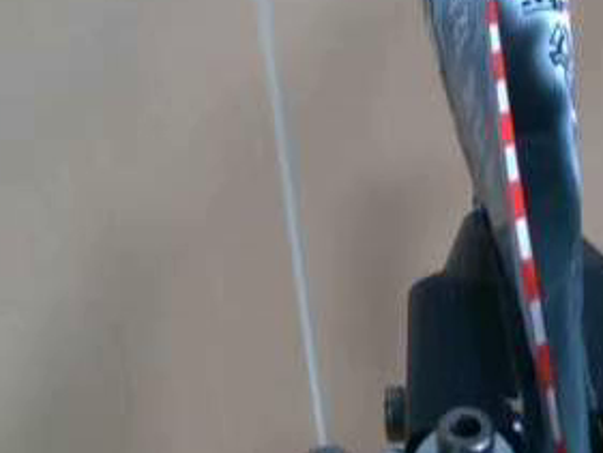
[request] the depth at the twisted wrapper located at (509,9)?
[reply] roughly 0.112 m
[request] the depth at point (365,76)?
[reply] roughly 0.355 m
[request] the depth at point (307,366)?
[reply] roughly 0.275 m
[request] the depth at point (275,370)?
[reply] roughly 0.275 m
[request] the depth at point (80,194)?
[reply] roughly 0.320 m
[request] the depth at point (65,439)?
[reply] roughly 0.265 m
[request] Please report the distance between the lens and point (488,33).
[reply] roughly 0.112 m
